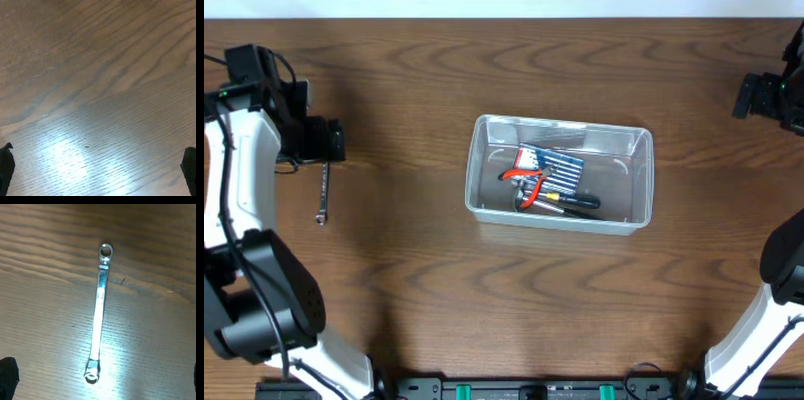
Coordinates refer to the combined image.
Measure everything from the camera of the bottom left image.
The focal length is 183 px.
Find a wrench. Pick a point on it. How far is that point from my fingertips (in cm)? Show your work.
Where the fingertips would meet: at (104, 368), depth ≈ 9.5 cm
Wrench: at (99, 310), depth ≈ 21.2 cm
Ahead = object depth - fingertip depth = 21.2 - 9.5 = 11.7 cm
Right of the fingertips ≈ -0.7 cm
Down from the fingertips ≈ -2.7 cm
Total distance = sqrt(ahead^2 + right^2 + down^2) = sqrt(11.7^2 + (-0.7)^2 + (-2.7)^2) = 12.0 cm
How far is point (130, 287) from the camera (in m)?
0.21
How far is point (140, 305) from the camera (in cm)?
21.1
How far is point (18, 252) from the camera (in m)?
0.21
